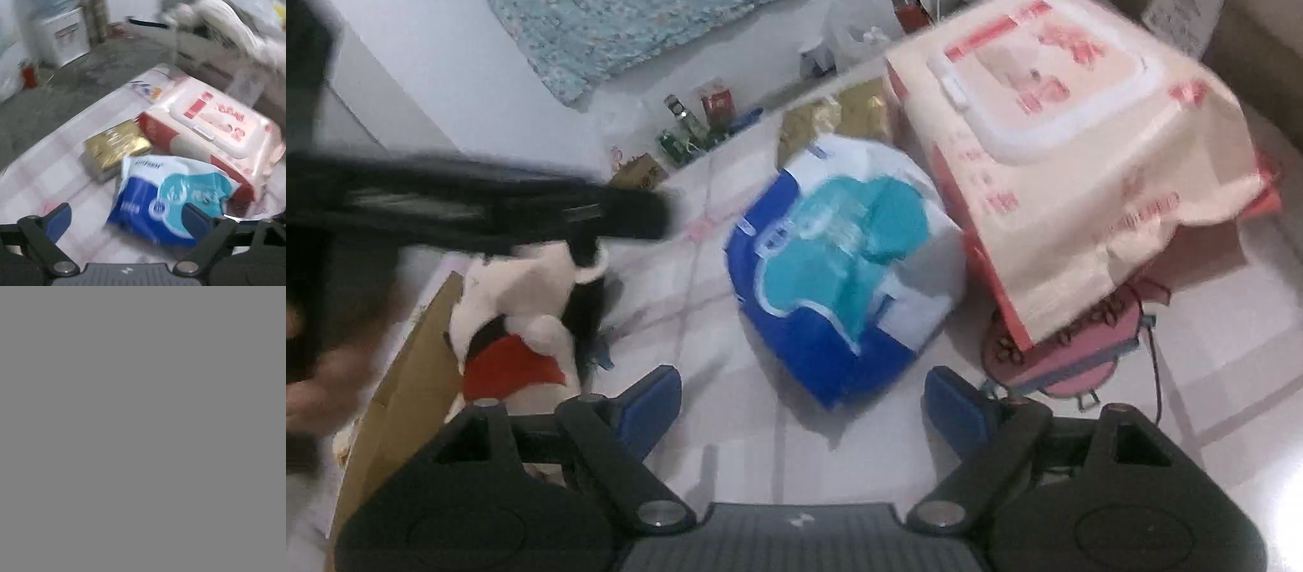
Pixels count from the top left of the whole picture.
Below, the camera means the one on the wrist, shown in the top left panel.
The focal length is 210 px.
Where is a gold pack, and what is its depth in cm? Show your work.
Position in the image: (117, 146)
Endpoints: (85, 168), (140, 130)
Apparent span = √((140 − 85)² + (168 − 130)²) = 67 px
True span ≈ 8.6 cm
Distance = focal length × true span ÷ apparent span = 210 × 8.6 ÷ 67 = 27.0 cm
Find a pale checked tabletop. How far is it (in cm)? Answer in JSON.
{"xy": [35, 179], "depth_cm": 26.1}
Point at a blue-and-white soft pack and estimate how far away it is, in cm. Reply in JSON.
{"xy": [153, 202], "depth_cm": 19.3}
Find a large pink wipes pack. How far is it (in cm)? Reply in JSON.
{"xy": [214, 132], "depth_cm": 21.8}
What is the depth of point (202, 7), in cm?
25.5
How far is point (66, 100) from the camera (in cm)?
100.6
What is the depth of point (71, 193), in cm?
24.8
